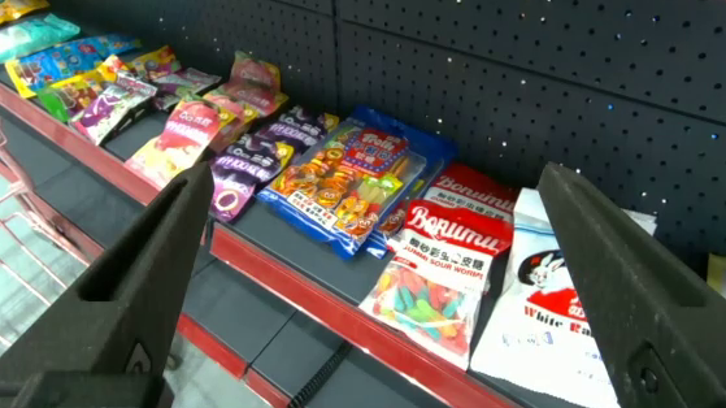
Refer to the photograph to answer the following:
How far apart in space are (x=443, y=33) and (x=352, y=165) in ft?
0.684

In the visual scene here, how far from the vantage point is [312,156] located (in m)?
0.606

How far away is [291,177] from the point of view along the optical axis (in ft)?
1.904

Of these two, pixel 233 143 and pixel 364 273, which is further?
pixel 233 143

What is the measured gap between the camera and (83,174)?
1.193 meters

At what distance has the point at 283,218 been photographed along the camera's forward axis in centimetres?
56.6

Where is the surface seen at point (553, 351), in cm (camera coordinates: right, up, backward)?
(18.8, -14.6, -43.3)

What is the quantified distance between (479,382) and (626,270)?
391 mm

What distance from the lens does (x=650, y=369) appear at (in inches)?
3.28

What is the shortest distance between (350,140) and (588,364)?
39.6 centimetres

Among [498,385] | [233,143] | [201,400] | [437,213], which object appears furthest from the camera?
[201,400]

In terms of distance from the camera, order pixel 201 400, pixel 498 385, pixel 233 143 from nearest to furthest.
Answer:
pixel 498 385, pixel 233 143, pixel 201 400

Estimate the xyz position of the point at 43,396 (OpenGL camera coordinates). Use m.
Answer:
(-0.047, -0.028, -0.060)

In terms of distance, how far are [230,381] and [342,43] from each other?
739 mm

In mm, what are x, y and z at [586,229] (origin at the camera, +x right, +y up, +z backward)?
(56, -6, -109)

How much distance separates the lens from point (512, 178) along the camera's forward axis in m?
0.627

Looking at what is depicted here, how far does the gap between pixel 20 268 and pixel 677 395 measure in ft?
4.710

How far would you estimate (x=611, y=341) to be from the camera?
3.80 inches

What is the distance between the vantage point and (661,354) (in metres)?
0.080

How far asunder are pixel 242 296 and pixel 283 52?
53.9 centimetres

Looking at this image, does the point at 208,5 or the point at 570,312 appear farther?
the point at 208,5

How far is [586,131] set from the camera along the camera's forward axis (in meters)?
0.529

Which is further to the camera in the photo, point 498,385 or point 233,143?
point 233,143
